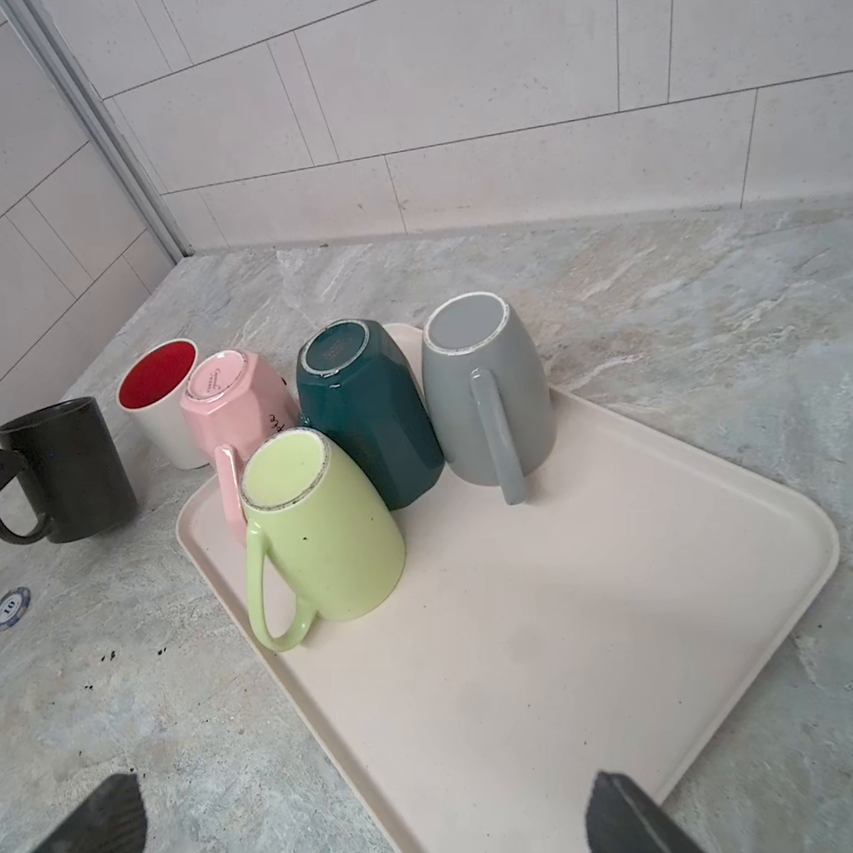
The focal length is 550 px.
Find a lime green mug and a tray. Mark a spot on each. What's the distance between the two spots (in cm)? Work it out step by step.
Lime green mug: pixel (321, 527), depth ≈ 31.1 cm
Tray: pixel (568, 641), depth ≈ 30.7 cm
Difference in the image plane ≈ 14.9 cm
Depth difference = 31.1 - 30.7 = 0.4 cm
Distance = sqrt(difference in the image plane^2 + depth difference^2) = sqrt(14.9^2 + 0.4^2) = 14.9 cm
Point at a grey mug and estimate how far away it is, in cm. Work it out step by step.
Pixel: (485, 386)
Edge pixels: (429, 414), (547, 384)
Size in pixels = sqrt((547 - 429)^2 + (414 - 384)^2) = 122 px
Physical size ≈ 7.6 cm
Depth = focal length * physical size / size in pixels = 550 * 7.6 / 122 = 34.3 cm
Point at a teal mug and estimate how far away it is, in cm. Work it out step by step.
Pixel: (359, 397)
Edge pixels: (313, 337), (429, 489)
Size in pixels = sqrt((429 - 313)^2 + (489 - 337)^2) = 191 px
Physical size ≈ 12.8 cm
Depth = focal length * physical size / size in pixels = 550 * 12.8 / 191 = 36.9 cm
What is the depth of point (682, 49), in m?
0.422
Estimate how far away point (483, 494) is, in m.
0.384
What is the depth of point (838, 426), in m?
0.322
